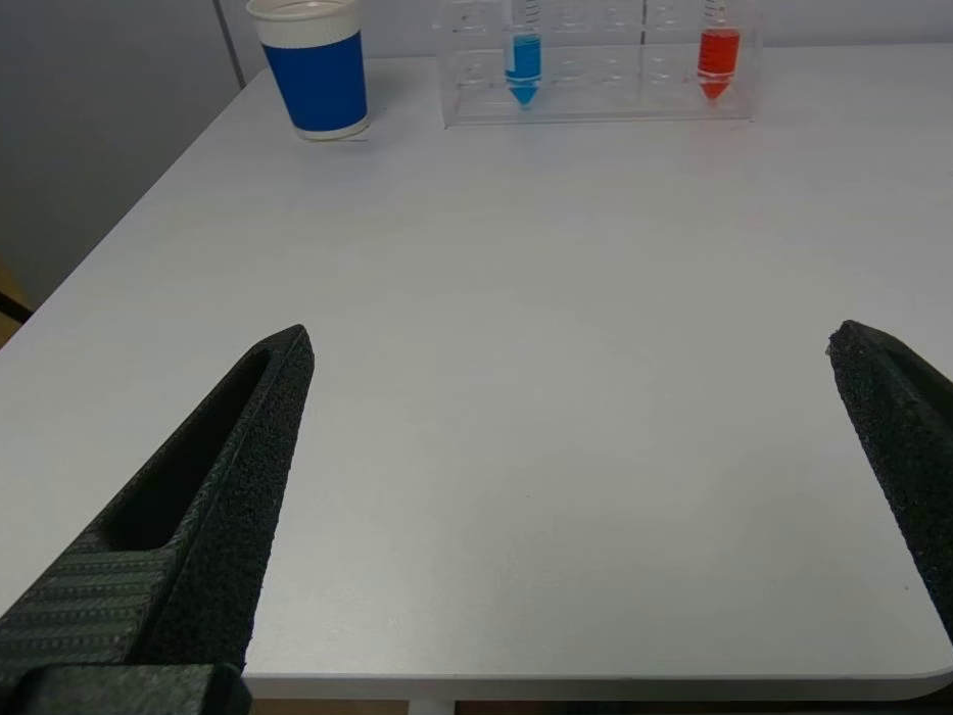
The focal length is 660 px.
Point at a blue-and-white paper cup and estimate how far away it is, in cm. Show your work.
Location: (332, 108)
Endpoints: (273, 71), (362, 64)
Apparent size = √((362 - 273)² + (71 - 64)²) = 89 px
Real size ≈ 6.4 cm
Depth = focal length × real size / apparent size = 660 × 6.4 / 89 = 47.5 cm
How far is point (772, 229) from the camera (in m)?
0.385
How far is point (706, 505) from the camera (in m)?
0.249
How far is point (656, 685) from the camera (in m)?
0.204
